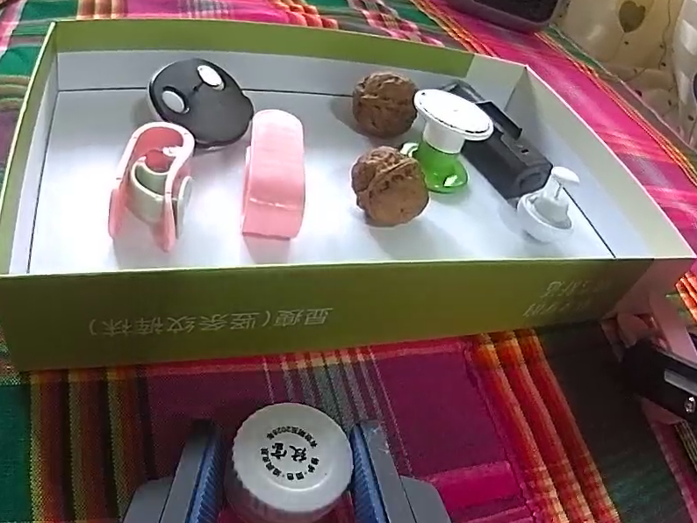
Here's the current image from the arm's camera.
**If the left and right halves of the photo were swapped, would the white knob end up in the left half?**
Yes

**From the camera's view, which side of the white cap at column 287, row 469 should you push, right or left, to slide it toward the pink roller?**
Right

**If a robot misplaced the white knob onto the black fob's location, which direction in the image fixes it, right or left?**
Right

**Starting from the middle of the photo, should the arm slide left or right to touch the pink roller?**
Left

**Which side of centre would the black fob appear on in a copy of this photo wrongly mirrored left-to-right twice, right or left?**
Left

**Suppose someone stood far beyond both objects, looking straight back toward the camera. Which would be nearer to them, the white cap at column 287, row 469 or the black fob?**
The black fob

